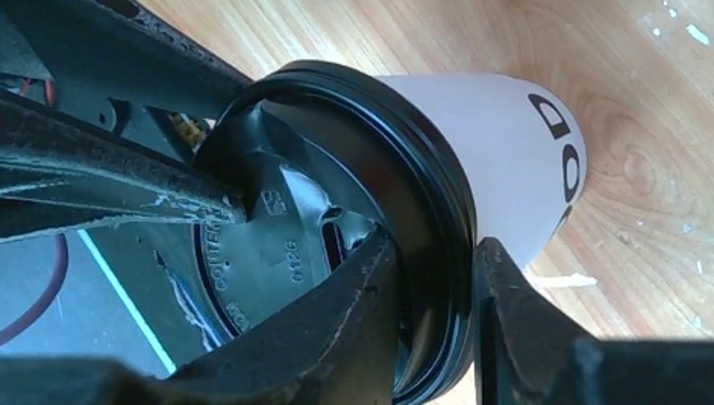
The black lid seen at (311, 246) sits 15.6 centimeters from the camera.
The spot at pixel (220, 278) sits 18.0 centimeters from the camera.
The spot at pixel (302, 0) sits 29.4 centimeters from the camera.
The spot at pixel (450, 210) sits 13.7 centimeters from the camera.
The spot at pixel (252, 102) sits 15.9 centimeters from the camera.
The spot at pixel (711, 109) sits 19.4 centimeters from the camera.
